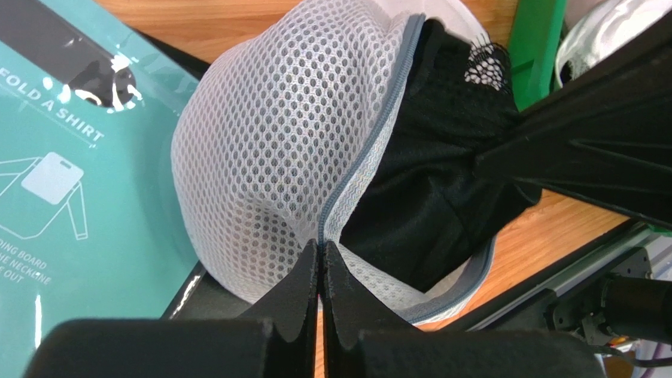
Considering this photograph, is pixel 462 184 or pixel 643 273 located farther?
pixel 643 273

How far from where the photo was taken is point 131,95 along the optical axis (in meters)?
0.225

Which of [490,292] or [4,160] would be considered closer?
[4,160]

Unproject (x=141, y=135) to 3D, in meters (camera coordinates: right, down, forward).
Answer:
(-0.115, -0.031, 0.225)

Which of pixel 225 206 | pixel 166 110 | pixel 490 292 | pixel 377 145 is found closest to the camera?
pixel 377 145

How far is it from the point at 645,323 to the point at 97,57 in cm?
51.4

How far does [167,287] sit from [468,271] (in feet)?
0.541

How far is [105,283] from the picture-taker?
20.4 cm

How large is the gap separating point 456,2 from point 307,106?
27.6cm

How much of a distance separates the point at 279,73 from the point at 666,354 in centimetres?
57.8

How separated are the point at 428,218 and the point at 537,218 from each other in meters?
0.291

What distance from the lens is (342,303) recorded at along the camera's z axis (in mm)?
87

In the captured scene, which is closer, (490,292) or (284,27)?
(284,27)

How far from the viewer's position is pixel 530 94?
339 millimetres

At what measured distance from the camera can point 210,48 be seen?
256mm

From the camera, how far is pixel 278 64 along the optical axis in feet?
0.511

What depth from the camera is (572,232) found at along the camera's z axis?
43.4 centimetres

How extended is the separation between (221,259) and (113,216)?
0.260 ft

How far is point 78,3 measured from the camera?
219mm

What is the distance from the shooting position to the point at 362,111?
0.151 meters

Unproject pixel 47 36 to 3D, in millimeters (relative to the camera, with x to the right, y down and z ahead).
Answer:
(-159, -84, 209)

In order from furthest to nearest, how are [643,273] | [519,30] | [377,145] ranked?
1. [643,273]
2. [519,30]
3. [377,145]

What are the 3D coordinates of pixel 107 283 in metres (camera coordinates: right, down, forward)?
(-0.125, 0.052, 0.205)
